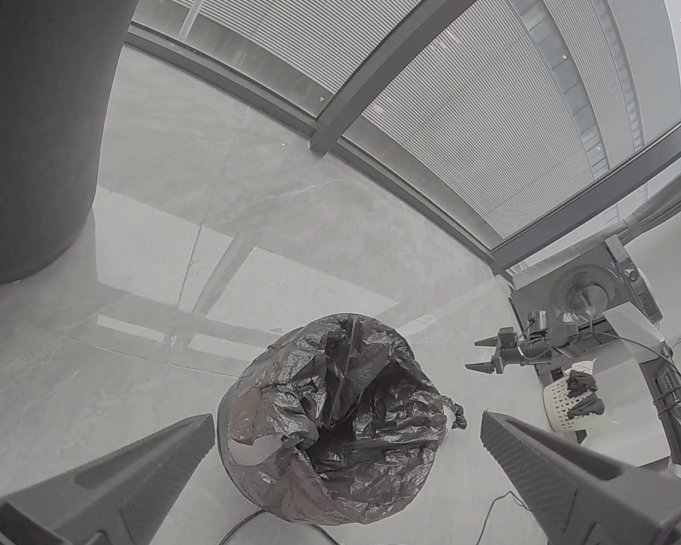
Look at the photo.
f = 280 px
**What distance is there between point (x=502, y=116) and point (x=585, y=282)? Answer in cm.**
107.6 cm.

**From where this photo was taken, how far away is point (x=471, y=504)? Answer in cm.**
61.2 cm.

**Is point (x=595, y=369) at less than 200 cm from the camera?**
Yes.

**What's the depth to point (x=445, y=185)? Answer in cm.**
138.4 cm.

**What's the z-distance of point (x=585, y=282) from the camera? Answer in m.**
1.327 m.

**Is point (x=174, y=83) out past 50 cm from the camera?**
Yes.

